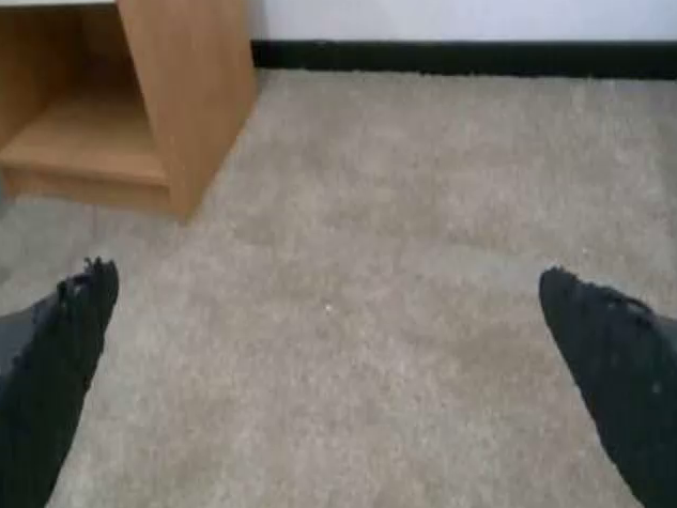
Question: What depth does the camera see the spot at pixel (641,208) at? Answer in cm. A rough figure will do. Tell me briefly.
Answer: Roughly 74 centimeters.

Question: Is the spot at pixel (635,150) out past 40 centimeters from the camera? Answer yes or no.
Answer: Yes

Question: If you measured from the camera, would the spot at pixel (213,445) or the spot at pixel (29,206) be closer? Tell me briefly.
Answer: The spot at pixel (213,445) sits closer.

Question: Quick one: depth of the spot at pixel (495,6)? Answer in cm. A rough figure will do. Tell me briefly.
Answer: It's 92 centimeters away.

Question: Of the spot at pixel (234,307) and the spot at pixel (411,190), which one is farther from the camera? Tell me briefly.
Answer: The spot at pixel (411,190) sits farther back.

